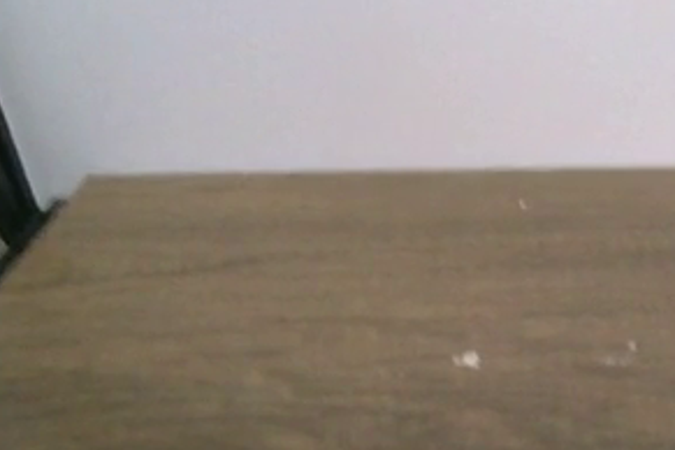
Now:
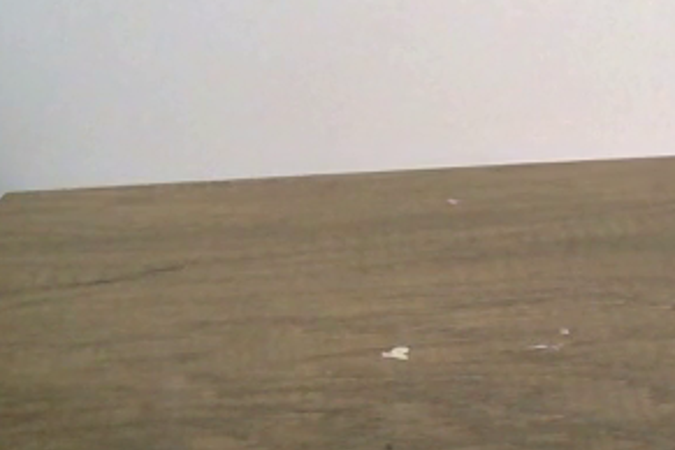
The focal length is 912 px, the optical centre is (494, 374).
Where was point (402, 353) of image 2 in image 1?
[473, 361]
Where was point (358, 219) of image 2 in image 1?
[430, 218]
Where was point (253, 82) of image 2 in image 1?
[332, 78]
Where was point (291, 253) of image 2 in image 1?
[364, 252]
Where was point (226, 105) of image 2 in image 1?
[304, 99]
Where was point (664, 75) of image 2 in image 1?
out of view
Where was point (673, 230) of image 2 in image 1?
out of view
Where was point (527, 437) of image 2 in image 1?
out of view
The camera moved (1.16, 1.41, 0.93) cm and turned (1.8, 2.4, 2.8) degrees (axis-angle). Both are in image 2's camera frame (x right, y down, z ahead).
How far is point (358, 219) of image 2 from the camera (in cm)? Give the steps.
Match in image 1: (430, 218)
Lens distortion: small
With the camera's turn undone = (430, 218) rotated by (-1.8, -2.4, -2.8) degrees = (385, 251)
Disparity in y = 251 - 219 = 32 px
Pixels from centre = 251 - 374 = -123 px
Depth = (focal length · move down - pixels from centre · move ahead) / disparity = (912 · 1.41 - (-123) · 0.93) / 32 = (1285.92 - (-114.39)) / 32 = 1400.31 / 32 = 43.8 cm
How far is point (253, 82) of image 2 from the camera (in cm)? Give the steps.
Match in image 1: (332, 78)
Lens distortion: small
With the camera's turn undone = (332, 78) rotated by (-1.8, -2.4, -2.8) degrees = (280, 116)
Disparity in y = 116 - 82 = 34 px
Pixels from centre = 116 - 374 = -258 px
Depth = (focal length · move down - pixels from centre · move ahead) / disparity = (912 · 1.41 - (-258) · 0.93) / 34 = (1285.92 - (-239.94)) / 34 = 1525.86 / 34 = 44.9 cm
